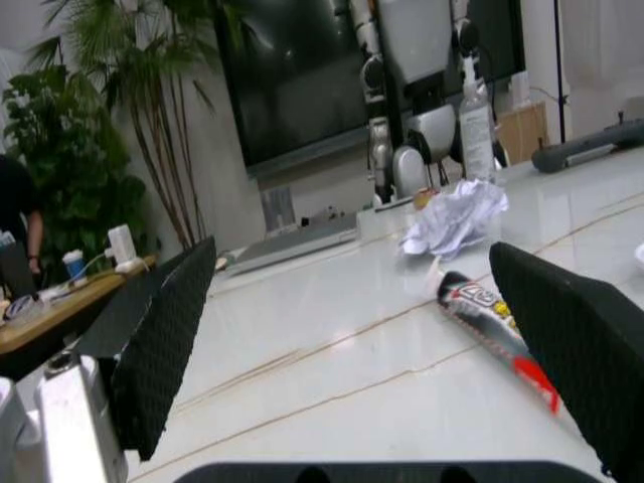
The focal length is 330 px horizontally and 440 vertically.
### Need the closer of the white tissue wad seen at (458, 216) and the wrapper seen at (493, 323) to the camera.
the wrapper

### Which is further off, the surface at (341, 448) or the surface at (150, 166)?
the surface at (150, 166)

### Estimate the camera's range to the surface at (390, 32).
95.0 centimetres

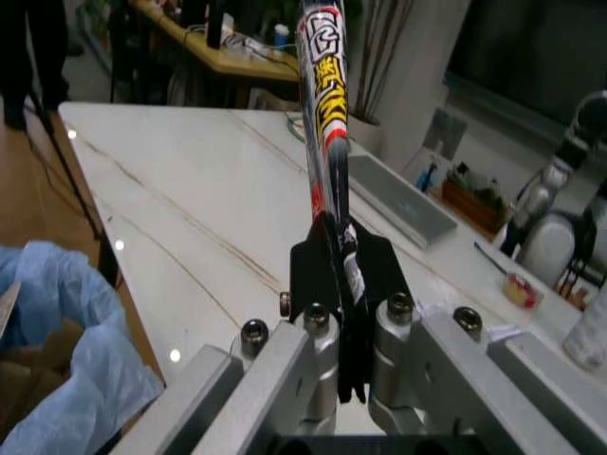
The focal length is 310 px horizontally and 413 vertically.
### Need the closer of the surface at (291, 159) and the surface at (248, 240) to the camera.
the surface at (248, 240)

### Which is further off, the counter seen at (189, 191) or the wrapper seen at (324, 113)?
the counter

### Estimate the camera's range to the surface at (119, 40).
198.8 centimetres

